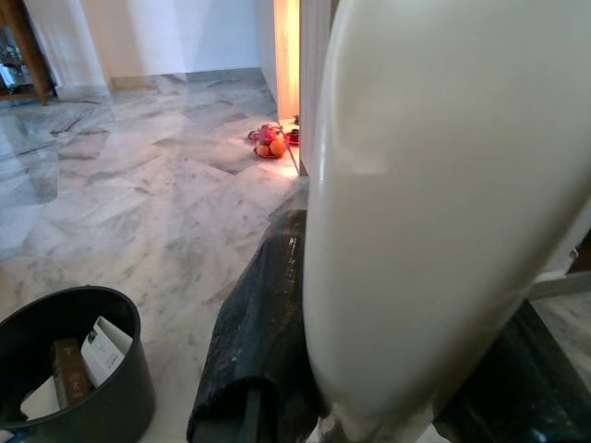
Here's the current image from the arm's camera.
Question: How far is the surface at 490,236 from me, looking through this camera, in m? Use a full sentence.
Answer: From the lens, the surface at 490,236 is about 0.063 meters away.

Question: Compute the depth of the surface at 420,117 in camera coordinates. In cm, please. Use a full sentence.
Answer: Looking through the camera, the surface at 420,117 is about 6.0 centimeters away.

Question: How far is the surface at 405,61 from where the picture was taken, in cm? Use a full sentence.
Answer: The estimated depth of the surface at 405,61 from the camera is 5.9 centimeters.

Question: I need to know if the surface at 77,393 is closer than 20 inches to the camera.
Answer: No

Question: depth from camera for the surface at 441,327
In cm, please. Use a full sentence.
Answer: Looking through the camera, the surface at 441,327 is about 7.1 centimeters away.

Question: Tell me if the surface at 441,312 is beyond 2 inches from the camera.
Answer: Yes

